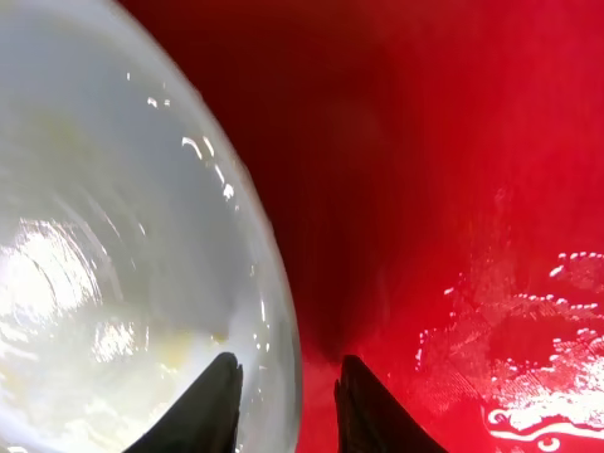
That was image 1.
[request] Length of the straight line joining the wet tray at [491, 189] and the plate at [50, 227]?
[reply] ~10.7 cm
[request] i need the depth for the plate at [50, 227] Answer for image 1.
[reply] ~10.5 cm
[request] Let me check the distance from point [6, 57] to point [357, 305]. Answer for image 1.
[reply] ~10.0 cm
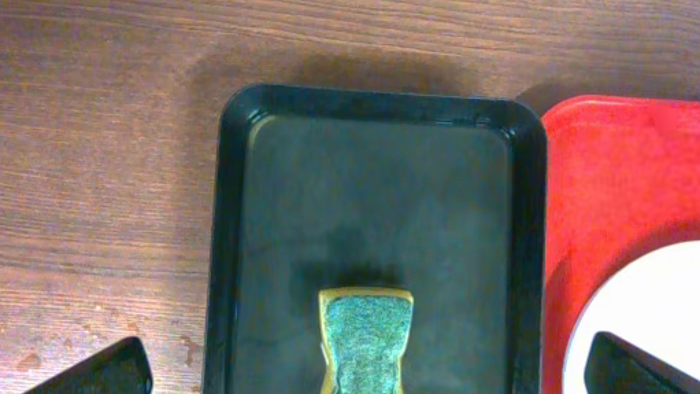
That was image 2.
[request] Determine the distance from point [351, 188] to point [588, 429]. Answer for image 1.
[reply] ~7.8 cm
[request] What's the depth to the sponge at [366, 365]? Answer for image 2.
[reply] ~25.4 cm
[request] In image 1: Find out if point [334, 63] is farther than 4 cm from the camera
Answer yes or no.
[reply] Yes
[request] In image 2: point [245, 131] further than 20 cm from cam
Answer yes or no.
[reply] Yes
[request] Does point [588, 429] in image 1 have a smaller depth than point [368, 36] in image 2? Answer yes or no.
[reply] Yes
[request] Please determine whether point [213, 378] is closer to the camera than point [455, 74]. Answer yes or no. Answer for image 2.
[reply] Yes
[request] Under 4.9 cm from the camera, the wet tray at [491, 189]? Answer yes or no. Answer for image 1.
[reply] No
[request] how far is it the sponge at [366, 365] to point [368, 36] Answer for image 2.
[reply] ~21.1 cm
